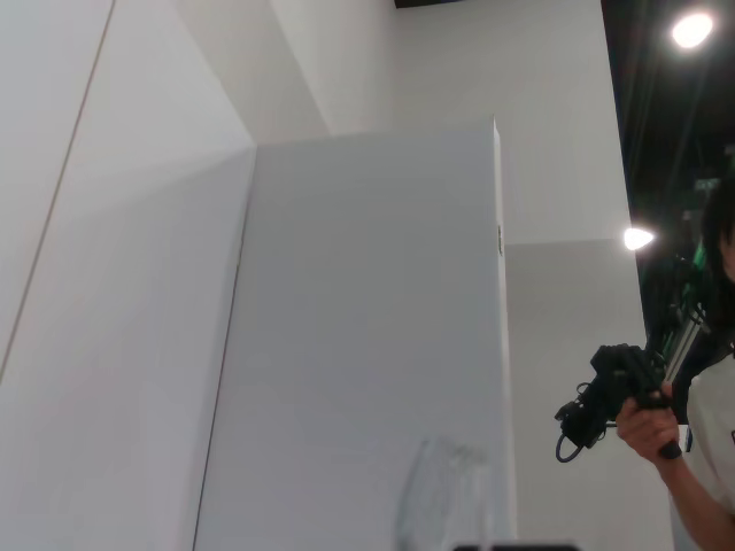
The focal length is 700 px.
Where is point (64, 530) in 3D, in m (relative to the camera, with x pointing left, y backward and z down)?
(0.264, -0.632, 0.226)

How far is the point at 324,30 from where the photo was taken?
1.715m

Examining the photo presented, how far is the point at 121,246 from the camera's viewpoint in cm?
74.5

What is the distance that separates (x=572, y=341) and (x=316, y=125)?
3.019ft

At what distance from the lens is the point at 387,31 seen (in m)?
2.578

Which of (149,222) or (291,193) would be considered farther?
(291,193)

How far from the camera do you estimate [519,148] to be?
2285 millimetres

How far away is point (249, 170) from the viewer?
1.101 metres

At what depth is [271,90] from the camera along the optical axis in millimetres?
1323

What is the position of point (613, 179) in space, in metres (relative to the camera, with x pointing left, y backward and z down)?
(-0.771, -2.144, -0.303)

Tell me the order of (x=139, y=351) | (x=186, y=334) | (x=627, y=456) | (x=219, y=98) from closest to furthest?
(x=139, y=351) → (x=186, y=334) → (x=219, y=98) → (x=627, y=456)

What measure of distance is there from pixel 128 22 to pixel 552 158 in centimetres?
168.5

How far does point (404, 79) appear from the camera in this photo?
255.9cm

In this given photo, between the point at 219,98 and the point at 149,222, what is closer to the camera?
the point at 149,222

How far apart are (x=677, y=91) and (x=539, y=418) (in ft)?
9.607

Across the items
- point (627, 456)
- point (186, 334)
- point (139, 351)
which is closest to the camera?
point (139, 351)

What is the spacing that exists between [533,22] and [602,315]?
3.875 ft

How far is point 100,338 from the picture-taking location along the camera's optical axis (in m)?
0.699

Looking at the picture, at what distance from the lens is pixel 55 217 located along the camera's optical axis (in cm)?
64.5

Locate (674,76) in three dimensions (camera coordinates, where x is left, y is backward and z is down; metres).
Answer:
(-1.753, -3.945, -1.134)

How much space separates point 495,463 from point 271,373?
314 millimetres

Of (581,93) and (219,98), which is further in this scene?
(581,93)

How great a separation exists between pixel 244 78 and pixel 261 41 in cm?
13.5
